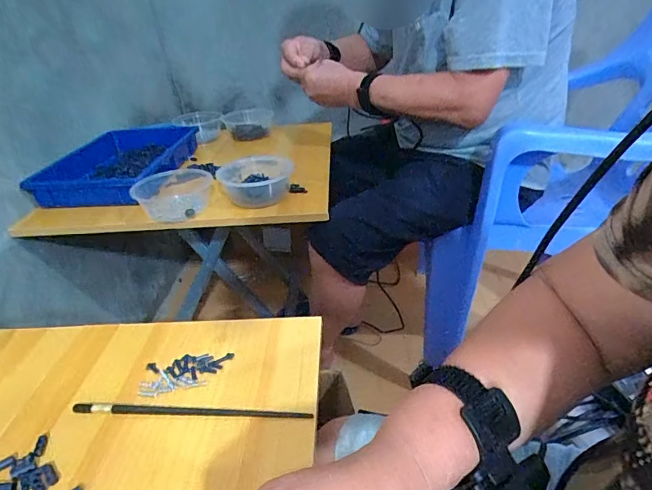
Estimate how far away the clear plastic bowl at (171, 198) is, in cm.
79.9
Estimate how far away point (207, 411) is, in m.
0.41
